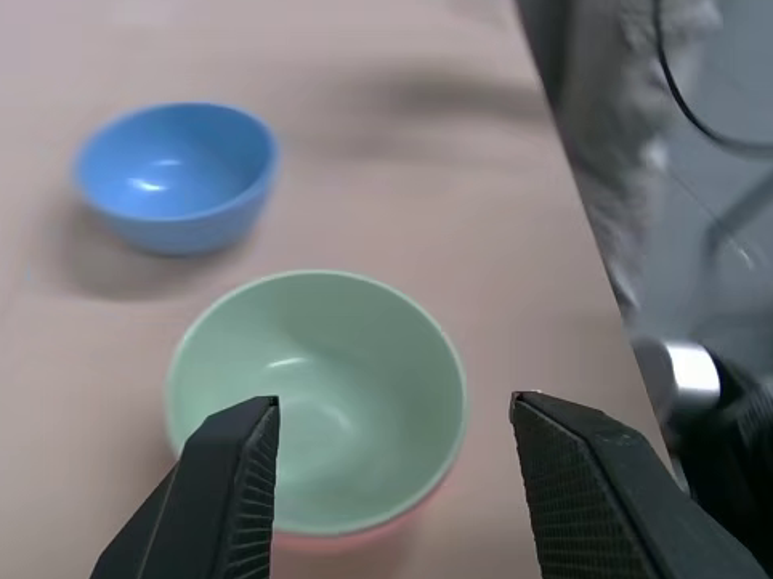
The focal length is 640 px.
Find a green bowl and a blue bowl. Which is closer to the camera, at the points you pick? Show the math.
Green bowl: pixel (364, 374), depth: about 32.8 cm
Blue bowl: pixel (175, 177), depth: about 44.8 cm
Depths: 32.8 < 44.8
Closer: green bowl
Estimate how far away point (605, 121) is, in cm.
95.9
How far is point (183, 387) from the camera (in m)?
0.288
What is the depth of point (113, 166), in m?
0.427
